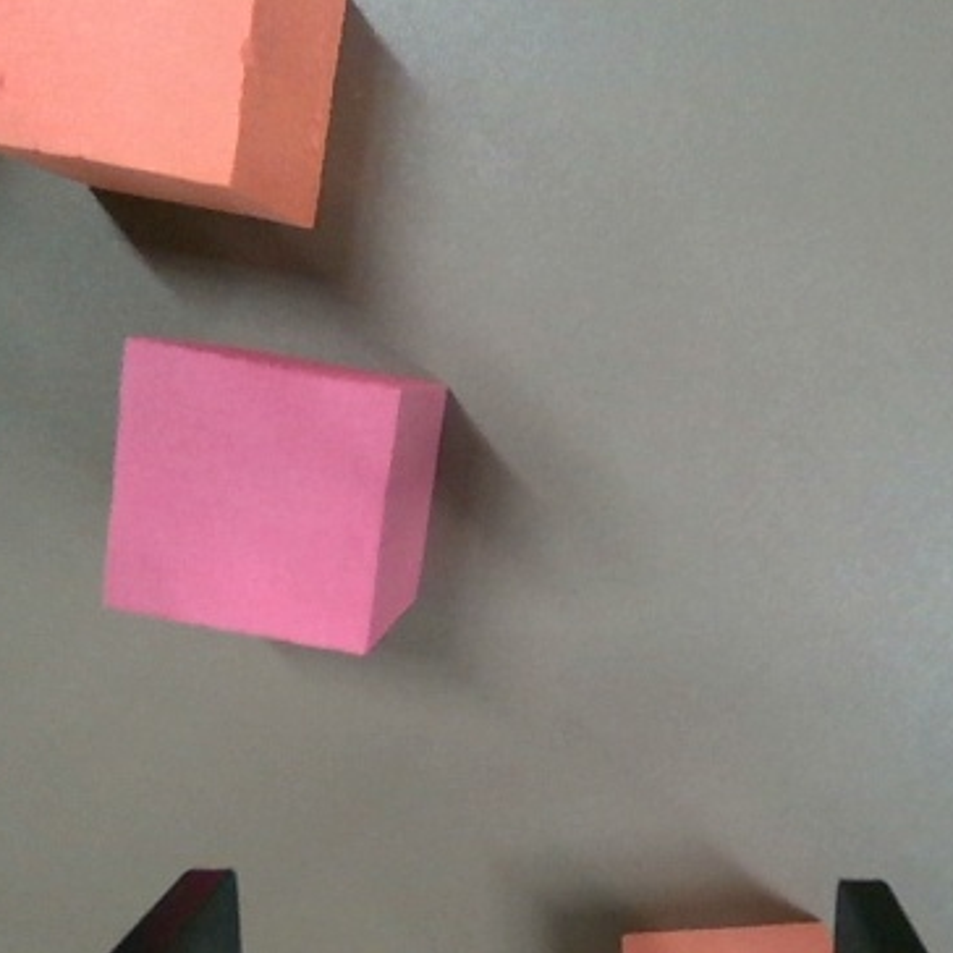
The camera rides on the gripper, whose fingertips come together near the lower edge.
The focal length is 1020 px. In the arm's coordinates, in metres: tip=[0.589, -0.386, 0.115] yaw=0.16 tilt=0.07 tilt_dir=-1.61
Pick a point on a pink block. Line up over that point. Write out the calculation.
Pink block: pixel (268, 493)
Spot straight below the gripper: (571, 703)
Offset right in the picture ~ -0.060 m
Offset up in the picture ~ 0.065 m
Picture right, in the arm's axes = (cos(yaw), sin(yaw)) = (cos(0.16), sin(0.16)) = (0.987, 0.159)
Picture up, in the arm's axes = (-sin(yaw), cos(yaw)) = (-0.159, 0.987)
Move = offset right * picture right + offset up * picture up = -0.060 * (0.987, 0.159) + 0.065 * (-0.159, 0.987) = (-0.070, 0.055) m
Target = tip + move = (0.589, -0.386) + (-0.070, 0.055) = (0.519, -0.331) m
Length of the move = sqrt((-0.070)**2 + 0.055**2) = 0.089 m
Lined up already (within 0.02 m)? 0.089 >= 0.02, so no
